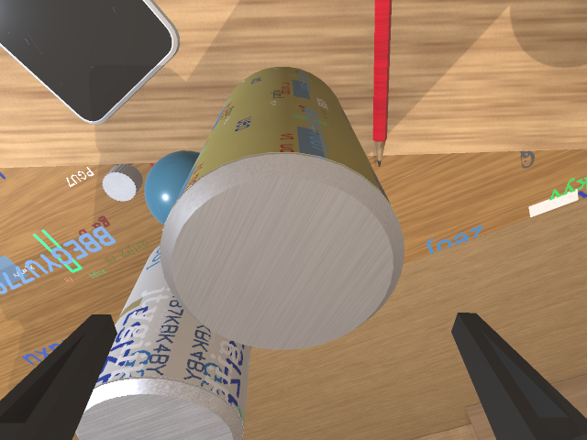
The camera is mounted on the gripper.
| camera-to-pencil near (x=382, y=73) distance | 181 mm |
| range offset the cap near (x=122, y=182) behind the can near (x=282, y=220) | 115 mm |
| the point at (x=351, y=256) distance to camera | 95 mm |
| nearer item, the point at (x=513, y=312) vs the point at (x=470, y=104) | the point at (x=470, y=104) |
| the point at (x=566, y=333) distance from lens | 1396 mm |
